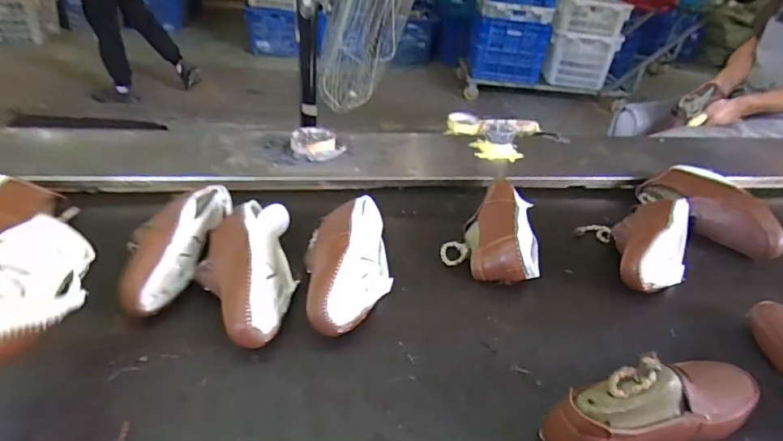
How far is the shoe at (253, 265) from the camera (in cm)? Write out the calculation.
Edges: (248, 200), (248, 348)
Actual size parallel to the image plane ≈ 19.2 cm
Size in pixels = 348 - 200 = 148 px
Focal length ≈ 510 px
Distance = focal length · actual size / size in pixels = 510 · 19.2 / 148 = 66.2 cm
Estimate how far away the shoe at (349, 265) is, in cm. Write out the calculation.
Edges: (345, 202), (350, 331)
Actual size parallel to the image plane ≈ 17.4 cm
Size in pixels = √((350 - 345)² + (331 - 202)²) = 129 px
Distance = focal length · actual size / size in pixels = 510 · 17.4 / 129 = 68.8 cm
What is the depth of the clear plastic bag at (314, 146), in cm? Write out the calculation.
Edges: (289, 146), (345, 146)
Actual size parallel to the image plane ≈ 10.9 cm
Size in pixels = 345 - 289 = 56 px
Distance = focal length · actual size / size in pixels = 510 · 10.9 / 56 = 99.3 cm
